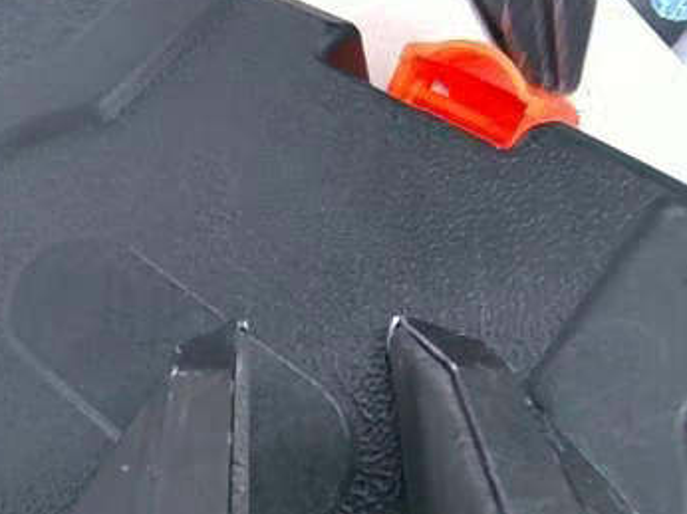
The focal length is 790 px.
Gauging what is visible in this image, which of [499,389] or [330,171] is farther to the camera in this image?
[330,171]

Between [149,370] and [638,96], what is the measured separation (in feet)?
0.457

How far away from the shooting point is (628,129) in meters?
0.188

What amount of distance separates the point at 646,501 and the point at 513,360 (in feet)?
0.075

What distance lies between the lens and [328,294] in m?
0.111

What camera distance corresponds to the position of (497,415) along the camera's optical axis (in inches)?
2.97

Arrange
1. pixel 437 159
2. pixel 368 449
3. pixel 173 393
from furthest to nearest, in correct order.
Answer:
pixel 437 159, pixel 368 449, pixel 173 393

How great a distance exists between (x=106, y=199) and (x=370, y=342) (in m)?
0.048

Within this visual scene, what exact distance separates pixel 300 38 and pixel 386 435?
0.233 ft

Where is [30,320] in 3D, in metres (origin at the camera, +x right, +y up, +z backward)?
(-0.046, -0.009, -0.111)

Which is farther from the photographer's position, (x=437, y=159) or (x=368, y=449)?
(x=437, y=159)

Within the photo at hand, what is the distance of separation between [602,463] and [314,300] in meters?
0.042

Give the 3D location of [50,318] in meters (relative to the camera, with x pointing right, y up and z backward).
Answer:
(-0.043, -0.009, -0.111)

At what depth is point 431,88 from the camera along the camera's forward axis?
0.140m

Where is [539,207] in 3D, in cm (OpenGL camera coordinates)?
(2.7, 0.7, -11.5)

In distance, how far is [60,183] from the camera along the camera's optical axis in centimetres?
12.4

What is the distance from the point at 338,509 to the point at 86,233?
0.057 m

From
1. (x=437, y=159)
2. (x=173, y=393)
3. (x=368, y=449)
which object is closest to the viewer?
(x=173, y=393)

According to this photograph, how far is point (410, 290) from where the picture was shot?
11.1 centimetres

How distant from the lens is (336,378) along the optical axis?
0.105 meters

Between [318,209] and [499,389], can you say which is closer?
[499,389]

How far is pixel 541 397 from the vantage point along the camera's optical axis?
10.0 centimetres

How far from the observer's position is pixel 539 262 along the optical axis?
4.38 inches
